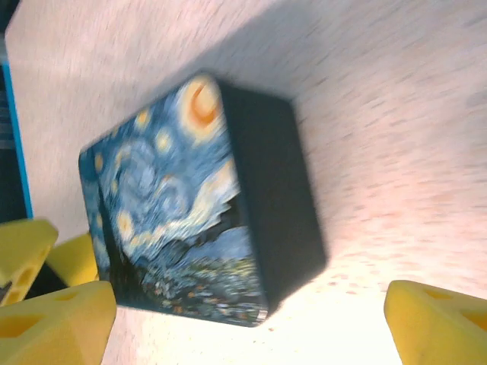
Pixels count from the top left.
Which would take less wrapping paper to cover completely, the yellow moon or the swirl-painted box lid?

the yellow moon

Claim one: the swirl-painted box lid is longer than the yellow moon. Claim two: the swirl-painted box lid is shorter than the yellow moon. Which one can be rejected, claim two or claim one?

claim two

